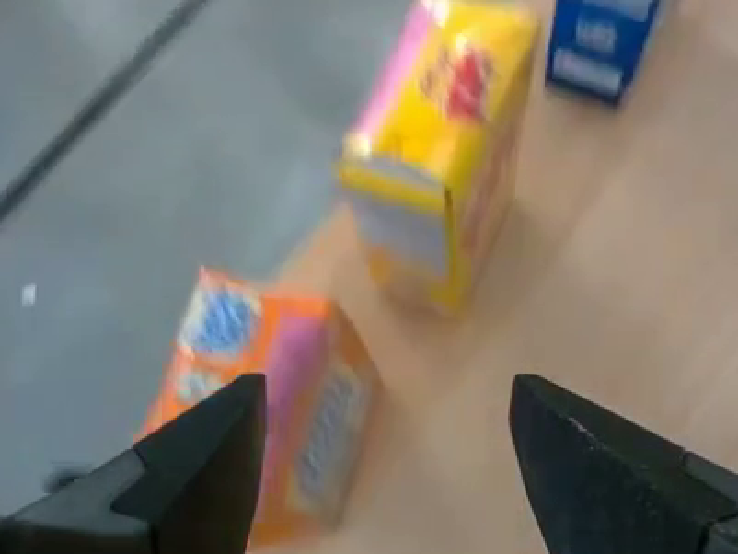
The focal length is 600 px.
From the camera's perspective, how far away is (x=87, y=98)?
1.76 metres

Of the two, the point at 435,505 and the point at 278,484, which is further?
the point at 435,505

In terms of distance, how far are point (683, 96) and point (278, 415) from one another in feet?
0.87

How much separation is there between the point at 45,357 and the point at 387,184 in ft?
5.12

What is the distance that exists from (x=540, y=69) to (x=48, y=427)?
1.47m

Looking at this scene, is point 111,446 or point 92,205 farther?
point 92,205

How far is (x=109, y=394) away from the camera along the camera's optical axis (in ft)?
4.61

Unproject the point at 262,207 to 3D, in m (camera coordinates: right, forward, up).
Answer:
(-0.274, 1.517, 0.177)

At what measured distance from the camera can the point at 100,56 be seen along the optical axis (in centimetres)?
181.8

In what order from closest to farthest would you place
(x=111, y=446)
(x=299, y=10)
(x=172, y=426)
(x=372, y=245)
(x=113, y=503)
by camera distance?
(x=113, y=503) → (x=172, y=426) → (x=372, y=245) → (x=111, y=446) → (x=299, y=10)

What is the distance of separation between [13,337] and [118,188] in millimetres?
483

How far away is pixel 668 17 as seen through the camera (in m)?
0.30

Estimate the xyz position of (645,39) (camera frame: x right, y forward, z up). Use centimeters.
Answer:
(11.7, 26.2, 10.1)

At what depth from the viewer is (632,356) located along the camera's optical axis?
0.867ft

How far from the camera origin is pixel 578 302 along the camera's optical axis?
0.28 m

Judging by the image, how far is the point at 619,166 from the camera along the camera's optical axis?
11.71 inches

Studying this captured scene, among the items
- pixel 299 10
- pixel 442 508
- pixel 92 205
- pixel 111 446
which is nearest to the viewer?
pixel 442 508

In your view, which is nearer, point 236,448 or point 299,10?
point 236,448

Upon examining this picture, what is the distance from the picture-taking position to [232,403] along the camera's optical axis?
3.52 inches

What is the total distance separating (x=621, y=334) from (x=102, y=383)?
1402mm

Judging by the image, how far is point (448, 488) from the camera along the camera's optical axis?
256 mm

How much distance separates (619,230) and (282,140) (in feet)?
4.53

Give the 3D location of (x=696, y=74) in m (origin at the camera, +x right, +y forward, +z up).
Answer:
(0.164, 0.308, 0.101)
